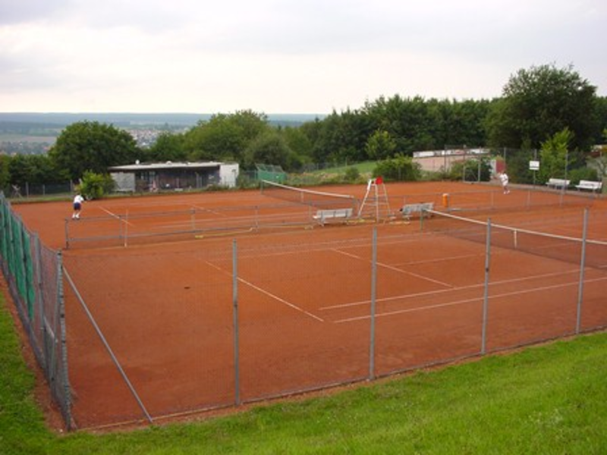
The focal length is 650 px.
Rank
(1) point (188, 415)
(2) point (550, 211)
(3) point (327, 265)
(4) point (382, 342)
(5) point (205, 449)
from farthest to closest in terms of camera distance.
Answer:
(2) point (550, 211) → (3) point (327, 265) → (4) point (382, 342) → (1) point (188, 415) → (5) point (205, 449)

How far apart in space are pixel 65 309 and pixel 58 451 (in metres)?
8.74

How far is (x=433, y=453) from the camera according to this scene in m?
6.97

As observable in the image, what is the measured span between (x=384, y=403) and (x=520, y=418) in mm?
3167

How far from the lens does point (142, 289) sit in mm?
18891

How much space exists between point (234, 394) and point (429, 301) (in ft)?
25.4

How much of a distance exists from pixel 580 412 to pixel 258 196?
40.4 metres

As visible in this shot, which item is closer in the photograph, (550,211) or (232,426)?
(232,426)

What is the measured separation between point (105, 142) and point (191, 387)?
64.7 m

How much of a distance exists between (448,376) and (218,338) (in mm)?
5199

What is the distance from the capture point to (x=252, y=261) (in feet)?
74.9

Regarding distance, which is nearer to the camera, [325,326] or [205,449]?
[205,449]

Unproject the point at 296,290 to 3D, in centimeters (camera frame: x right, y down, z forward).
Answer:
(-21, 181, 1873)

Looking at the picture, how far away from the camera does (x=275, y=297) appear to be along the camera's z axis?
17.9 meters

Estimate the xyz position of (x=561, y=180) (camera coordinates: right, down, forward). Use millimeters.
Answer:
(18470, -3336, 46312)

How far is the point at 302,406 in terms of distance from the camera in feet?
35.2

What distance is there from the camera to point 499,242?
2480cm

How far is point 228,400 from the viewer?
11352mm

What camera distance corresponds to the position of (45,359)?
39.5ft

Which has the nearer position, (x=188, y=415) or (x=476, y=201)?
(x=188, y=415)

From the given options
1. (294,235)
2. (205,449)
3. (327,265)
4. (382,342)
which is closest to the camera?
(205,449)

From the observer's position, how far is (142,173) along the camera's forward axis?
199 ft

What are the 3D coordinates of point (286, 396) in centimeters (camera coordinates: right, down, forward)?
(-30, 301, 1152)
